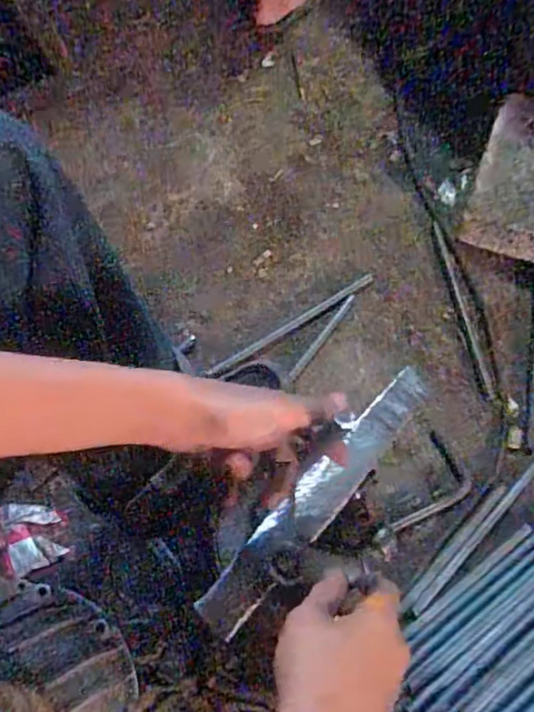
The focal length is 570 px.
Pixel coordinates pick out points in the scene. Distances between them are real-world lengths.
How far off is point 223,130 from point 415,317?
52.7cm

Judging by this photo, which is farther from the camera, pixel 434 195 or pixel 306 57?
pixel 306 57

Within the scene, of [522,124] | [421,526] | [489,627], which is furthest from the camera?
[522,124]

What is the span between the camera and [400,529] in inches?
32.52

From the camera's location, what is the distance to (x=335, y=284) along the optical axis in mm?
1009

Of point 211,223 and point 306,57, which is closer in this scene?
point 211,223

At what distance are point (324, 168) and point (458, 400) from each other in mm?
519

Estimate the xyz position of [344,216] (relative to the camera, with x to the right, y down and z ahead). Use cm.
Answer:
(14.5, -25.7, 109.3)

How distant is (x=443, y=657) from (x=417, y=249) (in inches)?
26.24

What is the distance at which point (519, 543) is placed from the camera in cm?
82.5

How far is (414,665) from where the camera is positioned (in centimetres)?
72.1

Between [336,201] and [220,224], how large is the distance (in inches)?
8.84

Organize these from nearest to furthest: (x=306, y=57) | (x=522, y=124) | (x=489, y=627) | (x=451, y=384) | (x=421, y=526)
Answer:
(x=489, y=627) < (x=421, y=526) < (x=451, y=384) < (x=522, y=124) < (x=306, y=57)

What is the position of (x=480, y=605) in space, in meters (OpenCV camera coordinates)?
(0.303, 0.353, 0.777)

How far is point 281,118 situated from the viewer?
1167mm

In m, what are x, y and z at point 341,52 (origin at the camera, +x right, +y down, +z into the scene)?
(0.151, -0.615, 1.225)

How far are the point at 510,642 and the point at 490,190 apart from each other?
72.6cm

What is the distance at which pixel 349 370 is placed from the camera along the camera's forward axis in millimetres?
962

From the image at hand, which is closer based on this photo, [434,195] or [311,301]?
[311,301]

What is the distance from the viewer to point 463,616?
2.518 feet

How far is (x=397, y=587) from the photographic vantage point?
31.00 inches

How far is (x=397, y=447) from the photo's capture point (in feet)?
2.91

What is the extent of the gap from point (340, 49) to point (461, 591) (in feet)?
3.48
